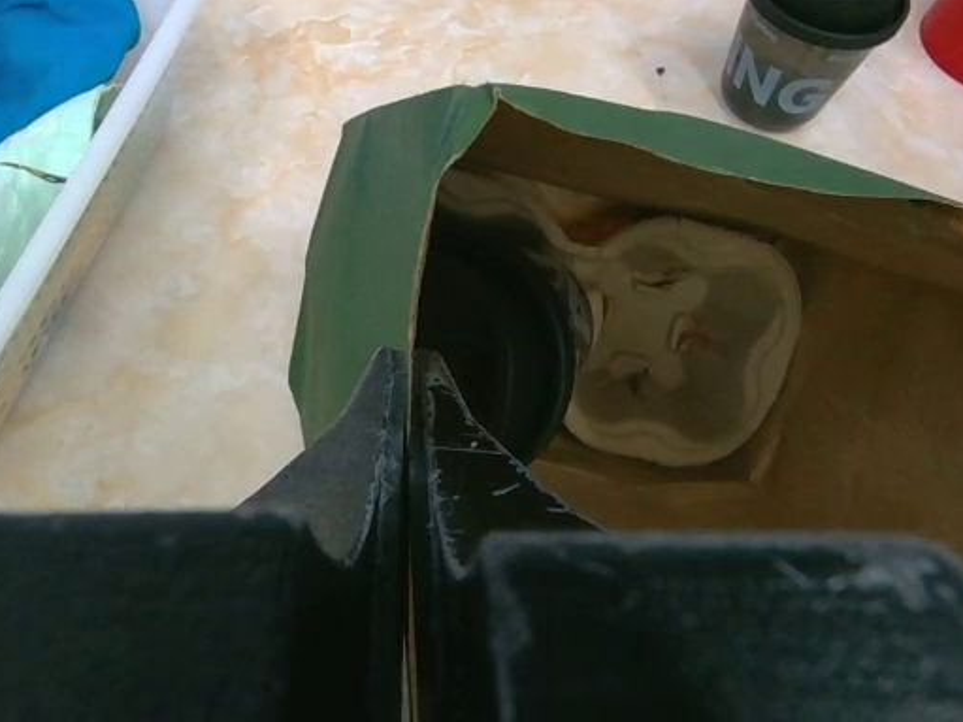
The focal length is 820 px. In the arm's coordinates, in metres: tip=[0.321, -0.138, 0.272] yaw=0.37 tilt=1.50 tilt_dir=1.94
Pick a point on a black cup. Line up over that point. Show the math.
Black cup: pixel (826, 10)
Where the gripper would land: (394, 657)
Gap right in the image ≈ 0.228 m
Gap up in the image ≈ 0.299 m
Image right, in the arm's axes = (cos(yaw), sin(yaw)) = (cos(0.37), sin(0.37)) = (0.932, 0.362)
Image up, in the arm's axes = (-sin(yaw), cos(yaw)) = (-0.362, 0.932)
Move = gap right × image right + gap up × image up = 0.228 × (0.932, 0.362) + 0.299 × (-0.362, 0.932) = (0.104, 0.361) m
Target = tip + move = (0.321, -0.138) + (0.104, 0.361) = (0.425, 0.223) m
Distance to move = √(0.104² + 0.361²) = 0.376 m
Already lined up (within 0.02 m)? 0.376 ≥ 0.02, so no
